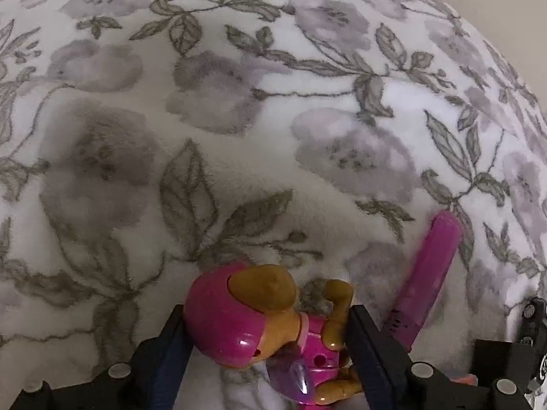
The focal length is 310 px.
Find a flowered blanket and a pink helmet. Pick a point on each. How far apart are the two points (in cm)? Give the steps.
Flowered blanket: pixel (164, 88), depth ~ 14.1 cm
Pink helmet: pixel (225, 327), depth ~ 9.0 cm
Difference across the image ~ 11.1 cm
Depth difference = 14.1 - 9.0 = 5.1 cm
Total distance = sqrt(difference across the image**2 + depth difference**2) = sqrt(11.1**2 + 5.1**2) = 12.2 cm
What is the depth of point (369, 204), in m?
0.148
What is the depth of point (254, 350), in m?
0.091
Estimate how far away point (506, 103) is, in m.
0.207
